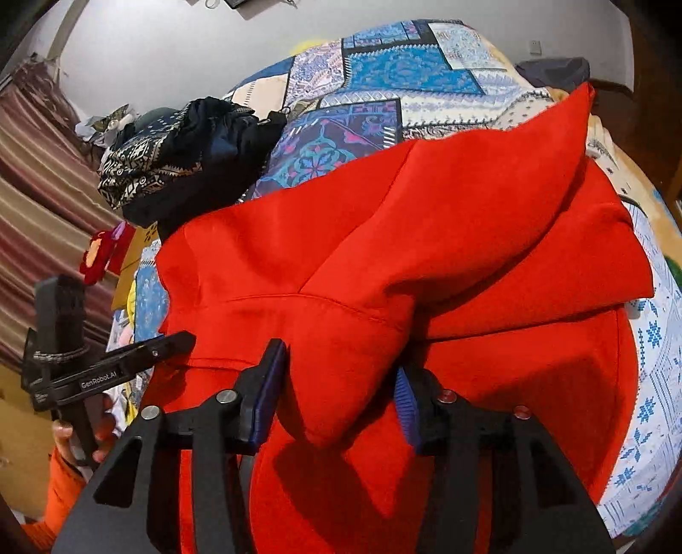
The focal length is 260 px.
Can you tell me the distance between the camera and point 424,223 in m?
0.10

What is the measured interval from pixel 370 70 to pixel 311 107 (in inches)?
8.49

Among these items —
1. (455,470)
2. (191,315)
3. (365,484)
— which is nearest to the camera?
(455,470)

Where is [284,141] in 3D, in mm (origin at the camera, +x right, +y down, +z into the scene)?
(-73, -209, 348)

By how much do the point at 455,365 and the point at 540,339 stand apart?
4.0cm

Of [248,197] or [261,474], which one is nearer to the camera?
[261,474]

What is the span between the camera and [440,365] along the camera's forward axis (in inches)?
4.08

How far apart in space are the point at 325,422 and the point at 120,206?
421 mm

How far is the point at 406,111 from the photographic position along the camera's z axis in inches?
11.64

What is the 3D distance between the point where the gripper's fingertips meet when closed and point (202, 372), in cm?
11.7

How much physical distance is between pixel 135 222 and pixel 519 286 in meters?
0.50

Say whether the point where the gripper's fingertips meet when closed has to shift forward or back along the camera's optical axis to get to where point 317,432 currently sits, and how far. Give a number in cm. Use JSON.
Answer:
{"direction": "back", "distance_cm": 3.0}

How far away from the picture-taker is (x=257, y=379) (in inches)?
3.43

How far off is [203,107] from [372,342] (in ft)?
1.24

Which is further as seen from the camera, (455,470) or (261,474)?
(261,474)

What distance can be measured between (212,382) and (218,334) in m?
0.04

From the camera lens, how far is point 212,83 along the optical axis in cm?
111.6

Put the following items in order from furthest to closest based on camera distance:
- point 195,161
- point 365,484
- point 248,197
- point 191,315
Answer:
point 248,197, point 195,161, point 191,315, point 365,484

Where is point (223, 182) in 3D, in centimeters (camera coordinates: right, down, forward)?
(-15.5, -14.1, 33.4)

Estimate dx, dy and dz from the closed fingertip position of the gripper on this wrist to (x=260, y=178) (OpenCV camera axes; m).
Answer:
(-0.104, -0.182, 0.212)

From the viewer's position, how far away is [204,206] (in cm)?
35.8

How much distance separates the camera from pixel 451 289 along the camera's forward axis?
0.341 ft

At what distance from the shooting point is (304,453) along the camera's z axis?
0.344 feet

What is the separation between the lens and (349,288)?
4.25 inches

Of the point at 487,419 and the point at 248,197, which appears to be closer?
the point at 487,419

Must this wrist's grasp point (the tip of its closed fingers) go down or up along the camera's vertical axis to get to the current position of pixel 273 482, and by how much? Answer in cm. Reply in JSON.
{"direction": "down", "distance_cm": 6.3}

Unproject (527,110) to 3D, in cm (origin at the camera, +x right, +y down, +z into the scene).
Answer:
(19.8, -17.5, 16.9)
